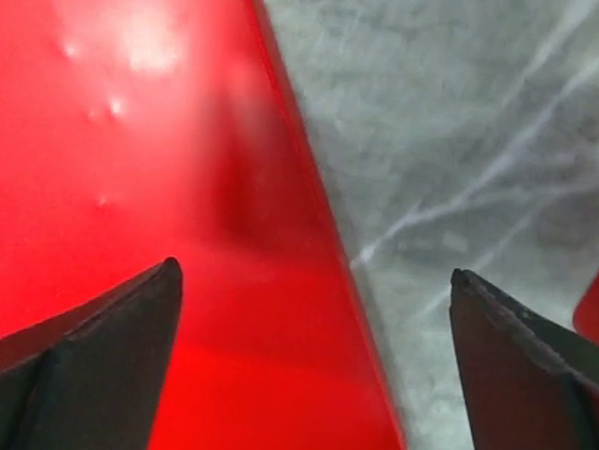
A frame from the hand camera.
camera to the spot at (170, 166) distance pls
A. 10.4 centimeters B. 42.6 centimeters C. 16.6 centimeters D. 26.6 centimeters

C

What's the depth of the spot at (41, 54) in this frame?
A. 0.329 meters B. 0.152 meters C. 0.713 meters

B

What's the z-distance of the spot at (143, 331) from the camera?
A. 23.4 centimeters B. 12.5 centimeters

B

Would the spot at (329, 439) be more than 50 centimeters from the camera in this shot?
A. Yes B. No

B

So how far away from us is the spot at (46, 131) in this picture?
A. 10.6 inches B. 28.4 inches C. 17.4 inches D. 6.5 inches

D

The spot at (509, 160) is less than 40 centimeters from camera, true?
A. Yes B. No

A

